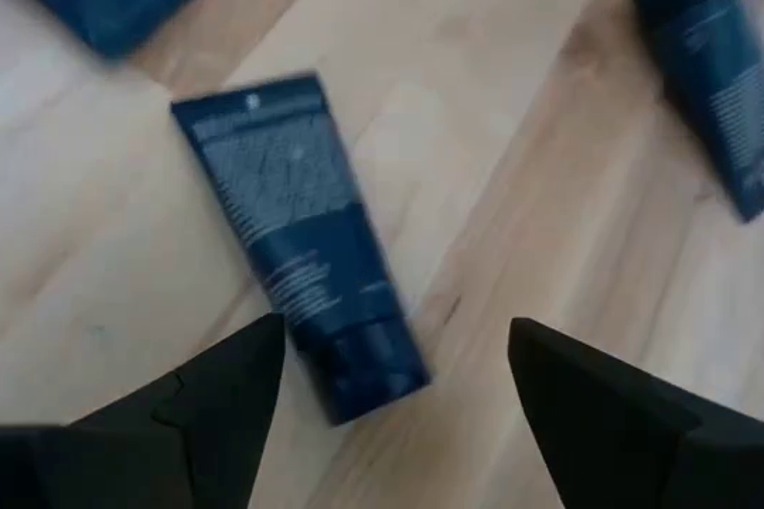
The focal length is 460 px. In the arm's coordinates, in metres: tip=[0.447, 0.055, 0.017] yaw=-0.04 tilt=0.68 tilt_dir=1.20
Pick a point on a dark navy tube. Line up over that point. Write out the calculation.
Dark navy tube: pixel (261, 132)
Going straight down, the gripper lands at: (395, 336)
Offset right in the image ≈ -0.034 m
Offset up in the image ≈ 0.059 m
Image right, in the arm's axes = (cos(yaw), sin(yaw)) = (cos(-0.04), sin(-0.04)) = (0.999, -0.040)
Image up, in the arm's axes = (-sin(yaw), cos(yaw)) = (0.040, 0.999)
Move = offset right × image right + offset up × image up = -0.034 × (0.999, -0.040) + 0.059 × (0.040, 0.999) = (-0.032, 0.060) m
New position = tip + move = (0.447, 0.055) + (-0.032, 0.060) = (0.415, 0.115) m
Length of the move = √((-0.032)² + 0.060²) = 0.068 m
Lined up before the move (within 0.02 m)? 0.068 ≥ 0.02, so no
